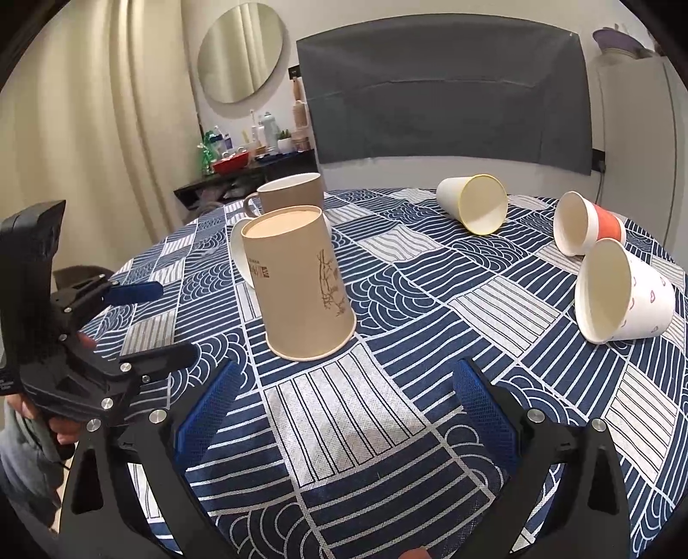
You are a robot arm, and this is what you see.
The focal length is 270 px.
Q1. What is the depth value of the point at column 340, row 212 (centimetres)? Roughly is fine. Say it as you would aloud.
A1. Forty-two centimetres.

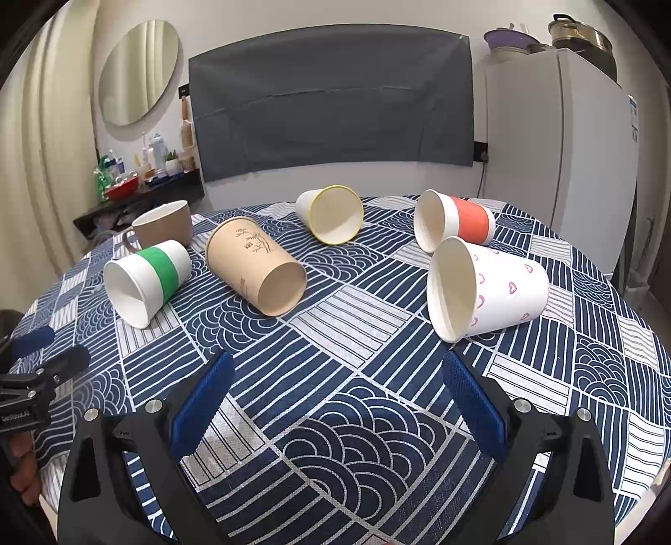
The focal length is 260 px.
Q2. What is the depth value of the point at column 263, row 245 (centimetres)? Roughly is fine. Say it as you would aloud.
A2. Twenty-one centimetres.

